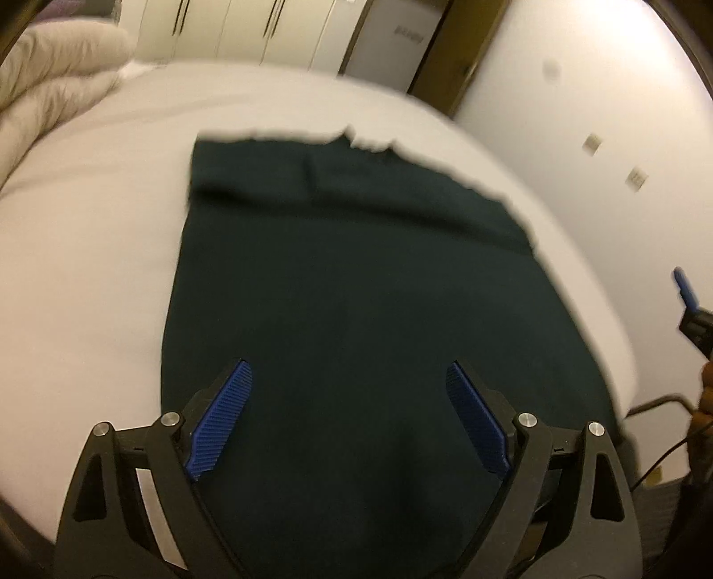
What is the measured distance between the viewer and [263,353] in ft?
0.523

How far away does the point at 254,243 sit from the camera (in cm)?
22.2

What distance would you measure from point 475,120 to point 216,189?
235.1cm

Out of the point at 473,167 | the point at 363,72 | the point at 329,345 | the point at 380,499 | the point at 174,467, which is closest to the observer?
the point at 174,467

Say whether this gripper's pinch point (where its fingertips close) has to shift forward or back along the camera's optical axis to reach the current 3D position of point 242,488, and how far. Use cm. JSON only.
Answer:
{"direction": "back", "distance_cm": 2.6}

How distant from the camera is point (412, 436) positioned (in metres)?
0.152

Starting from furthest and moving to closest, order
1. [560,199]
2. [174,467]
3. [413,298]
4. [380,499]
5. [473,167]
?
[560,199]
[473,167]
[413,298]
[380,499]
[174,467]

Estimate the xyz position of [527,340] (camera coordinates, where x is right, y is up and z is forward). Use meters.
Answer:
(0.192, -0.059, 0.246)

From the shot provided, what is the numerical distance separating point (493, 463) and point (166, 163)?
1.413 ft

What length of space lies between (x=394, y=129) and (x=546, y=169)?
50.59 inches

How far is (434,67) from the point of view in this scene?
204.4 cm

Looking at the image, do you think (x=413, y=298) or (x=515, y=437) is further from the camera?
(x=413, y=298)

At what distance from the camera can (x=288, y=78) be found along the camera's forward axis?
88.7 cm

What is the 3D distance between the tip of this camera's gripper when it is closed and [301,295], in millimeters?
80

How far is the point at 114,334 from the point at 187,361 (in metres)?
0.065

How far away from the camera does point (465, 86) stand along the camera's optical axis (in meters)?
1.757

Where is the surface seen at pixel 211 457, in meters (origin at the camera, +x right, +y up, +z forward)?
(-0.043, -0.054, 0.067)

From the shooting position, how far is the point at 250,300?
7.15 inches

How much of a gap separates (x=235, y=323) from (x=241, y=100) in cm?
62.7

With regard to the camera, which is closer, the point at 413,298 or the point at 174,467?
the point at 174,467

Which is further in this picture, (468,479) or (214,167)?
(214,167)

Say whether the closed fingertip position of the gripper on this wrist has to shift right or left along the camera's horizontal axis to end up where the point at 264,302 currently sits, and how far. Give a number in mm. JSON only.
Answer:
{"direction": "left", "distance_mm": 58}

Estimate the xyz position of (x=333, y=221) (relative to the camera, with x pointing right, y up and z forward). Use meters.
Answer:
(-0.016, 0.065, 0.273)

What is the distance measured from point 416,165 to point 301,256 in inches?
13.87

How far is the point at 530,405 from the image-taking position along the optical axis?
0.193 metres

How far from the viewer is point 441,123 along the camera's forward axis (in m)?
0.992

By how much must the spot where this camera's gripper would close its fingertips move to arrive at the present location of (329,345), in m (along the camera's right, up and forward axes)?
(-0.012, -0.004, 0.047)
